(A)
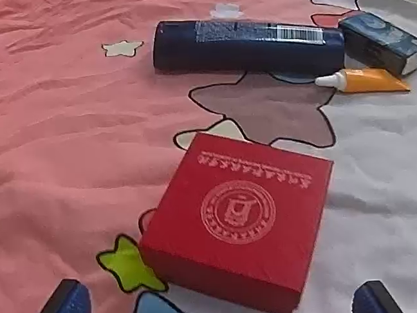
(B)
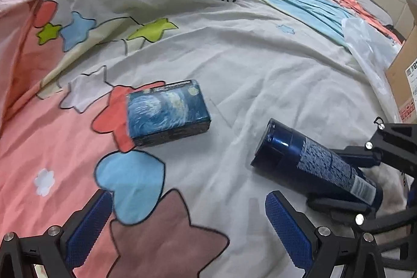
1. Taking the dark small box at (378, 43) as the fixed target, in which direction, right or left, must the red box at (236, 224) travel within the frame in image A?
right
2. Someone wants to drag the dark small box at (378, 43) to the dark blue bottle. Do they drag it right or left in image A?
left
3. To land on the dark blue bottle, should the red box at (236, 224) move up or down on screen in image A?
up
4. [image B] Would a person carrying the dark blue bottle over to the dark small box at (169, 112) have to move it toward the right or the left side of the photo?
left
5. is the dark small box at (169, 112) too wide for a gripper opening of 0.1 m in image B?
no
